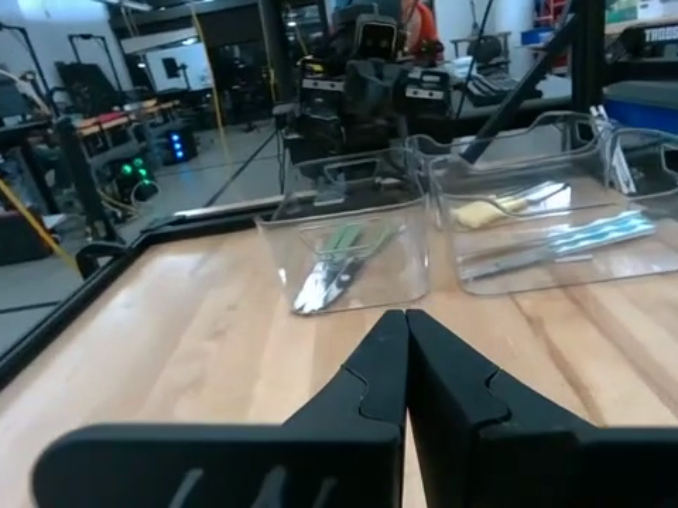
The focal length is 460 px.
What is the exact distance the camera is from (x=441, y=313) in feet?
1.398

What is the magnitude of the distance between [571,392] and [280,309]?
11.49 inches

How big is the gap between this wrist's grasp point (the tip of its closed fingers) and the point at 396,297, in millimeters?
352

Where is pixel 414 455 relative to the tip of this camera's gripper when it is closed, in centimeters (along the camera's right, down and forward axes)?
(3.1, 10.5, 17.1)

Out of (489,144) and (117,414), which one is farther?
(489,144)

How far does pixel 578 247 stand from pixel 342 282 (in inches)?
10.27

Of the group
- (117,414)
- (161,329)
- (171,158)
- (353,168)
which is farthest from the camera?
(171,158)

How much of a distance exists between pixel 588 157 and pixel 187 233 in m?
0.653

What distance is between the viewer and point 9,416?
40.5 cm

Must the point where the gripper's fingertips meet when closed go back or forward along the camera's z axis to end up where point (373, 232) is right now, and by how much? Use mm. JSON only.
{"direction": "forward", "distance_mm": 309}

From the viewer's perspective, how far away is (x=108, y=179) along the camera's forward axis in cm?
450.9

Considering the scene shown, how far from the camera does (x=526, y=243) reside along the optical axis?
524mm

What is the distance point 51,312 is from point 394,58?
1.678ft

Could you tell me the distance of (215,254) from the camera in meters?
0.683

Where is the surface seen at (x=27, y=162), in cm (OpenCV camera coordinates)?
(-270.4, -79.2, 410.9)

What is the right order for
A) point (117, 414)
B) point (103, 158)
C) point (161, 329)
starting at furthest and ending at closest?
point (103, 158) → point (161, 329) → point (117, 414)

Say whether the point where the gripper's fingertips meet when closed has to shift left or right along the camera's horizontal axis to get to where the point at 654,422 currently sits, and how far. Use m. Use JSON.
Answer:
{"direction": "right", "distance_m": 0.177}

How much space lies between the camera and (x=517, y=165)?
71.9cm

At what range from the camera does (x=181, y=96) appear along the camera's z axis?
495.3 centimetres

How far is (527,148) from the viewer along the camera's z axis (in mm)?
717

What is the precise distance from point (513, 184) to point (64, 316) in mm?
652

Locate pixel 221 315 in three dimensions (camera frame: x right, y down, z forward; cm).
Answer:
(-12.8, 6.7, 50.6)

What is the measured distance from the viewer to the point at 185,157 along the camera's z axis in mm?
5270

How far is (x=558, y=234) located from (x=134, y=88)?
5.248 metres

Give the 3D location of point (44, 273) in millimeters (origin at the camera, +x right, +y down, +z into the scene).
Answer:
(-2115, 138, 3388)

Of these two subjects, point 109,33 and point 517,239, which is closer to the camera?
point 517,239

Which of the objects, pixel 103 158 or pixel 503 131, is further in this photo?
pixel 103 158
